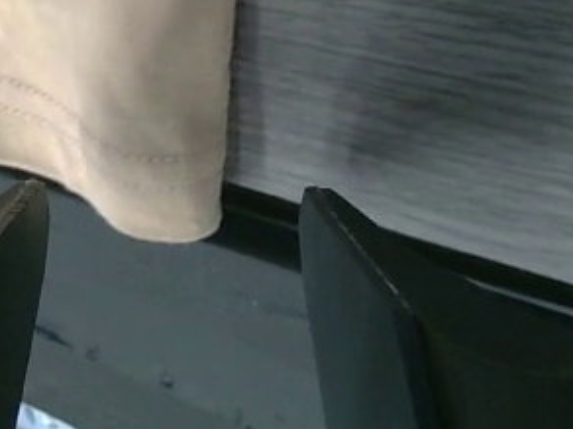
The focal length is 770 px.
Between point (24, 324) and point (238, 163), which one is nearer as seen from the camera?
point (24, 324)

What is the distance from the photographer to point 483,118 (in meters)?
0.138

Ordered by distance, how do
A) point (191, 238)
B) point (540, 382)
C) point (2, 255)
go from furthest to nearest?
point (191, 238), point (2, 255), point (540, 382)

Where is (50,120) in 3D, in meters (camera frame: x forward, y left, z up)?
(0.168, 0.054, 0.021)

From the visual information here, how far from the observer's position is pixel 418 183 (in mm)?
152

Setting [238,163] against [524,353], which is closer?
[524,353]

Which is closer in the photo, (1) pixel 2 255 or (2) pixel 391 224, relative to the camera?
(1) pixel 2 255

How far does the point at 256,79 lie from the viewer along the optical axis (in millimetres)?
152

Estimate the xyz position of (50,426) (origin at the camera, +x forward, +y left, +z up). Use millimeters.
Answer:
(280, 86, -77)

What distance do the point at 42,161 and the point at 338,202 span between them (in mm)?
75

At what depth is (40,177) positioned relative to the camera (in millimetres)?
198

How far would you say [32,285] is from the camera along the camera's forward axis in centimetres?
13.8

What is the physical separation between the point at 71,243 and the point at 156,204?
0.059m

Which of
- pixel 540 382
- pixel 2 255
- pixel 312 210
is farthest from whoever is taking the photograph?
pixel 312 210

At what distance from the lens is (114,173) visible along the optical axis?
6.28 inches

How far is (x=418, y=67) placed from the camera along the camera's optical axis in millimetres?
136

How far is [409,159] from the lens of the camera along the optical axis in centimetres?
14.9

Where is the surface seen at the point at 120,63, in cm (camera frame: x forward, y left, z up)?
(14.5, 3.2, 2.9)

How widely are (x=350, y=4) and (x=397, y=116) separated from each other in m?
0.023

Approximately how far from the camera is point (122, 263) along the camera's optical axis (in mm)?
204

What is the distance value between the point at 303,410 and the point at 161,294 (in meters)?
0.047

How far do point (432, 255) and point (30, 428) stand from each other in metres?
0.192
